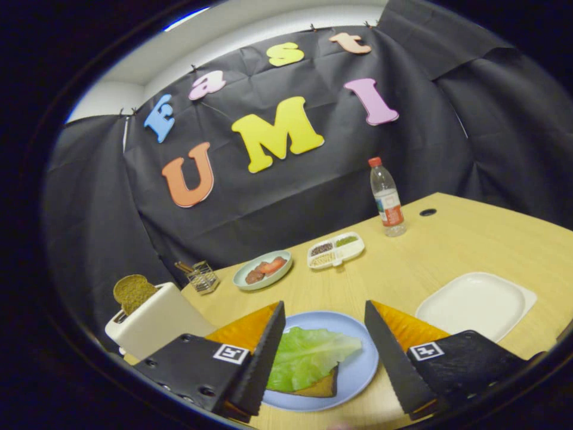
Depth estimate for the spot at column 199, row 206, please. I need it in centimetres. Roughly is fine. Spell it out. eighty-seven centimetres
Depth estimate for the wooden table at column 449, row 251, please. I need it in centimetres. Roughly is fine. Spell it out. twenty-seven centimetres
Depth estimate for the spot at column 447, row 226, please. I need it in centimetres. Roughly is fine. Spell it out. thirty-five centimetres
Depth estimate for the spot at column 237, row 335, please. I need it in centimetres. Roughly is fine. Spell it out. nine centimetres
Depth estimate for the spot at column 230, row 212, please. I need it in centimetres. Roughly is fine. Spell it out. eighty-six centimetres
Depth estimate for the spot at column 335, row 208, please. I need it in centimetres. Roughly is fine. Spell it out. eighty-one centimetres
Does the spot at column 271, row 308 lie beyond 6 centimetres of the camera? yes
